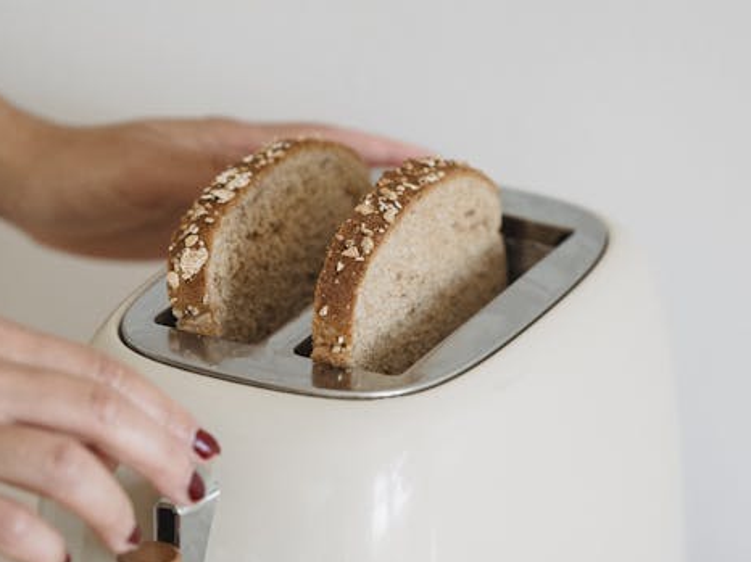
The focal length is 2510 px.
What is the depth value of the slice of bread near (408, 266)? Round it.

In camera coordinates, the slice of bread near (408, 266) has a depth of 31 in.

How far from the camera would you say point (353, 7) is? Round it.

The camera is separated from point (353, 7) by 39 in.

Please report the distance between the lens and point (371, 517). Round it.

The range from the camera to point (371, 517) is 28 in.

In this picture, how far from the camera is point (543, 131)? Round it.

Point (543, 131) lies at roughly 38 in from the camera.

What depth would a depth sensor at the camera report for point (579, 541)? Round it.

From the lens, point (579, 541) is about 31 in away.

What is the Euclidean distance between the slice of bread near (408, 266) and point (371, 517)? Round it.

The real-world distance between the slice of bread near (408, 266) and point (371, 517) is approximately 4 in.

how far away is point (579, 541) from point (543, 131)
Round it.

Straight-line distance, point (543, 131) to point (579, 541): 9 in.

